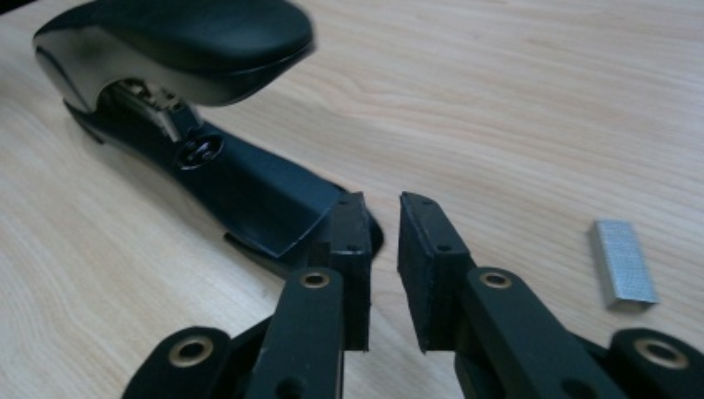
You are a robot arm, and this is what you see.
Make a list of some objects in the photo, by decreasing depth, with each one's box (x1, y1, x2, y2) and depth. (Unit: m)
1. silver staple strip: [591, 219, 659, 311], 0.134 m
2. black stapler: [33, 0, 345, 276], 0.127 m

